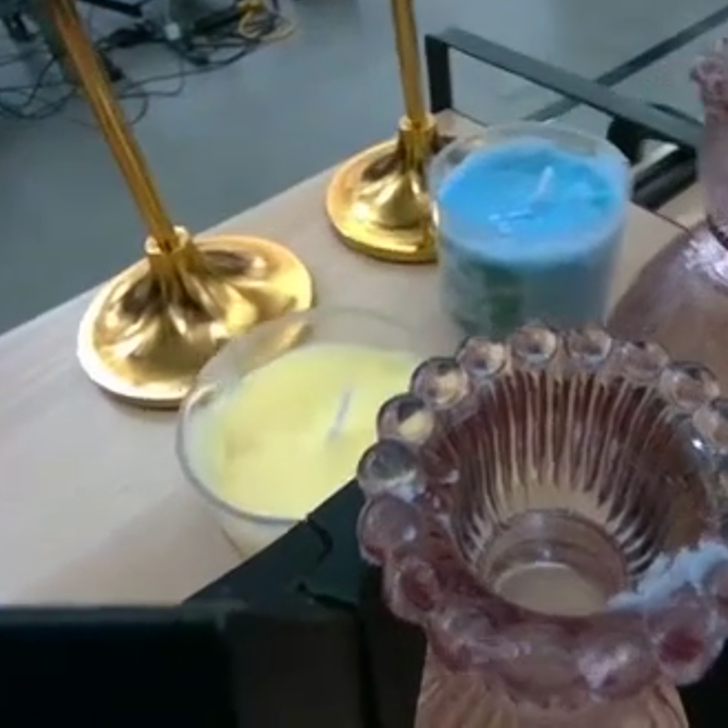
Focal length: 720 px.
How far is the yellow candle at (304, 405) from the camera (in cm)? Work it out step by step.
Real size ≈ 4.6 cm
Edges: (241, 508), (342, 344)
Size in pixels = √((342 − 241)² + (508 − 344)²) = 193 px
Depth = focal length × real size / size in pixels = 720 × 4.6 / 193 = 17.2 cm
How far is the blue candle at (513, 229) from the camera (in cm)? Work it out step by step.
Real size ≈ 4.7 cm
Edges: (440, 236), (623, 220)
Size in pixels = √((623 − 440)² + (236 − 220)²) = 184 px
Depth = focal length × real size / size in pixels = 720 × 4.7 / 184 = 18.4 cm
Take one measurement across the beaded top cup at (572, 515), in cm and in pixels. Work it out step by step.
Real size ≈ 3.9 cm
Edges: (482, 339), (658, 682)
Size in pixels = √((658 − 482)² + (682 − 339)²) = 386 px
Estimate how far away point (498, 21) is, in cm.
273.3
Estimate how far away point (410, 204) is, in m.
0.235
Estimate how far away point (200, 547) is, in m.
0.163
